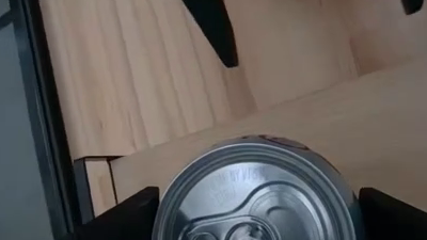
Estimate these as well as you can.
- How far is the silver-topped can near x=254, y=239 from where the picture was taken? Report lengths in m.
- 0.080 m
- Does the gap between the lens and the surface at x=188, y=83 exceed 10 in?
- yes
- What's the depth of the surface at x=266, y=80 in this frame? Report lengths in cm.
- 36.4 cm
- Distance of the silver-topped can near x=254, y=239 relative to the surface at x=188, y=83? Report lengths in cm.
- 33.4 cm
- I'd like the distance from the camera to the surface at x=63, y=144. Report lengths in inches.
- 18.5 in
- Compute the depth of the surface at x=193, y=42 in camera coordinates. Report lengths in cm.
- 40.6 cm
